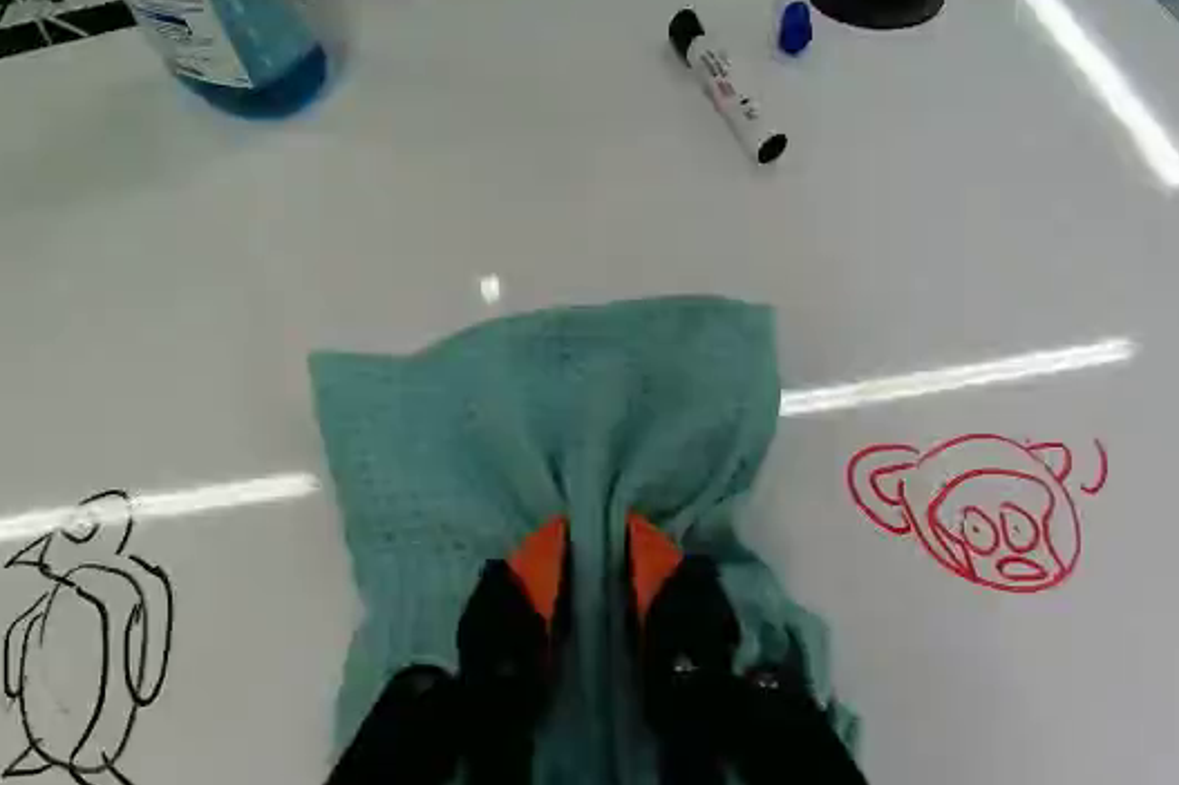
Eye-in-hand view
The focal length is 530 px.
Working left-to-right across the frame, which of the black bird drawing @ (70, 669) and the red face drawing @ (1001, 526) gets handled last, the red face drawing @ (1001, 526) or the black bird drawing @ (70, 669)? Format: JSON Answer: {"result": "the red face drawing"}
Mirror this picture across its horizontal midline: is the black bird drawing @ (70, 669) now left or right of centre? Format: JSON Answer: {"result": "left"}
